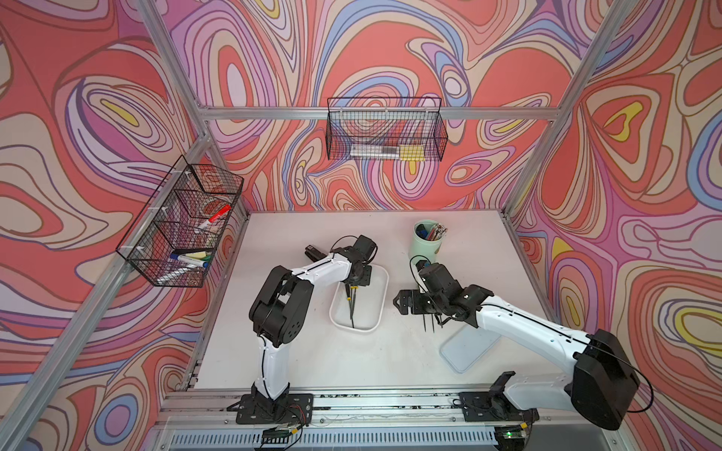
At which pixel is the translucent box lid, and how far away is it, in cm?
(461, 351), 82.8 cm
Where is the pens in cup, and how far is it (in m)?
(438, 230), 0.918 m
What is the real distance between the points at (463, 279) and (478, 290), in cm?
43.2
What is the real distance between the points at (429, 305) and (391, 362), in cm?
25.6
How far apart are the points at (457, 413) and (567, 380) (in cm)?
34.6
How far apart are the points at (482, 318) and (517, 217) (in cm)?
82.3
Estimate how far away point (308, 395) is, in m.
0.766
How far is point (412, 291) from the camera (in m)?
0.742
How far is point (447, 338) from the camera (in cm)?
87.1
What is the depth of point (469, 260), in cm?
106.7
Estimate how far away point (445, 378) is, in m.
0.812
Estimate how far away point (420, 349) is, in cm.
85.4
